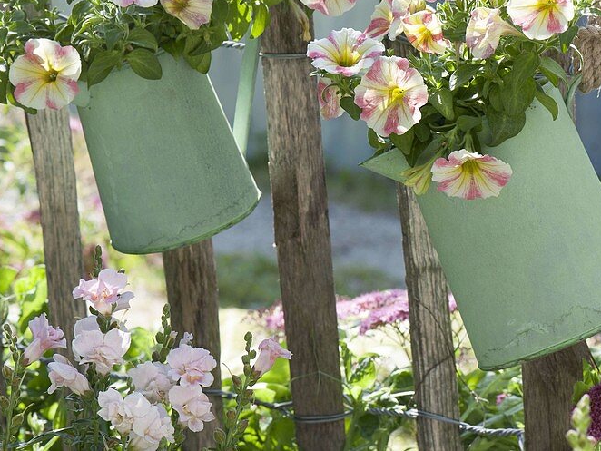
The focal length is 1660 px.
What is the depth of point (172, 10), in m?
1.374
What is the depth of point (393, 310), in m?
1.605
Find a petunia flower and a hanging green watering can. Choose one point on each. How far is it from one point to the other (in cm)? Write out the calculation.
Petunia flower: at (391, 95), depth ≈ 125.9 cm
Hanging green watering can: at (532, 246), depth ≈ 131.9 cm
Offset across the image ≈ 16.7 cm
Depth offset = 131.9 − 125.9 = 6.0 cm
Straight-line distance = √(offset across the image² + depth offset²) = √(16.7² + 6.0²) = 17.7 cm
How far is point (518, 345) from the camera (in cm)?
133.6
